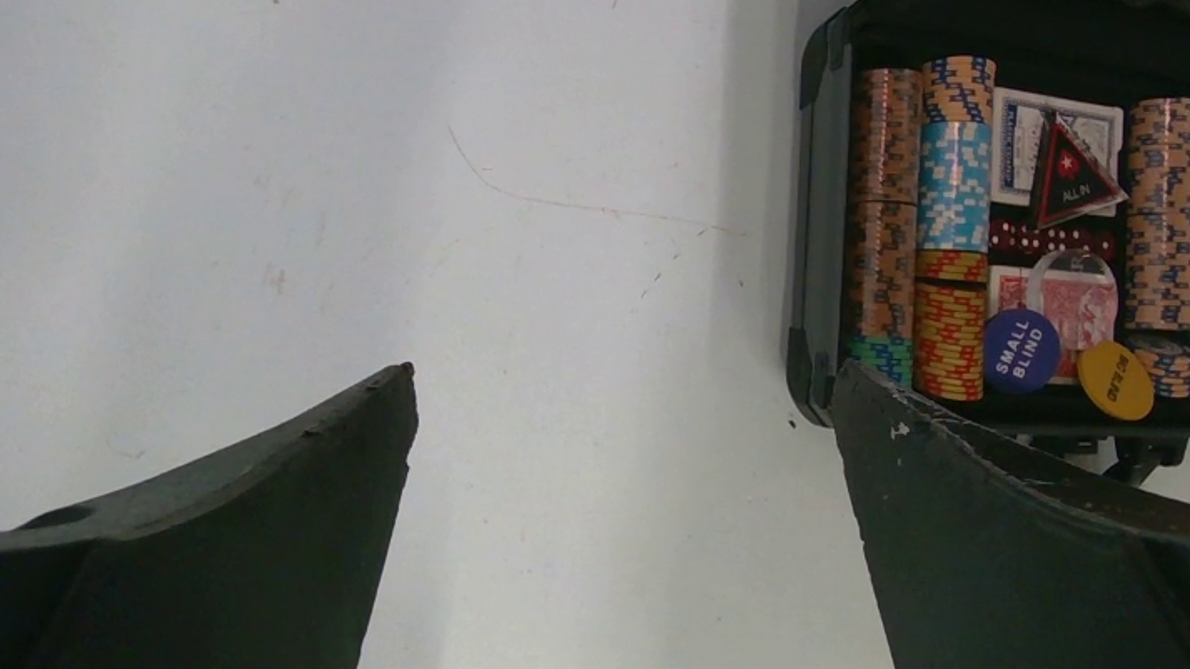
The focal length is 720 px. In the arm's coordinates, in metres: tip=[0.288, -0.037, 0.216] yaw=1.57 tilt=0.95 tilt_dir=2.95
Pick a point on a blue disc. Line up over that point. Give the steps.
Blue disc: at (1020, 336)
Where the gripper would land: (515, 351)
Gap right in the image ~ 0.270 m
Gap up in the image ~ 0.005 m
Image right, in the arm's axes = (cos(yaw), sin(yaw)) = (cos(1.57), sin(1.57)) = (0.001, 1.000)
Image up, in the arm's axes = (-sin(yaw), cos(yaw)) = (-1.000, 0.001)
Move = gap right * image right + gap up * image up = 0.270 * (0.001, 1.000) + 0.005 * (-1.000, 0.001) = (-0.005, 0.270) m
New position = tip + move = (0.288, -0.037) + (-0.005, 0.270) = (0.283, 0.233) m
Length of the move = sqrt((-0.005)**2 + 0.270**2) = 0.270 m
Lined up before the move (within 0.02 m)? 0.270 >= 0.02, so no
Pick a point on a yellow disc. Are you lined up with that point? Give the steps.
Yellow disc: at (1112, 374)
Where the gripper would land: (515, 351)
Gap right in the image ~ 0.331 m
Gap up in the image ~ -0.017 m
Image right, in the arm's axes = (cos(yaw), sin(yaw)) = (cos(1.57), sin(1.57)) = (0.001, 1.000)
Image up, in the arm's axes = (-sin(yaw), cos(yaw)) = (-1.000, 0.001)
Move = gap right * image right + gap up * image up = 0.331 * (0.001, 1.000) + (-0.017) * (-1.000, 0.001) = (0.017, 0.331) m
New position = tip + move = (0.288, -0.037) + (0.017, 0.331) = (0.305, 0.294) m
Length of the move = sqrt(0.017**2 + 0.331**2) = 0.331 m
Lined up (within 0.02 m)? 0.331 >= 0.02, so no
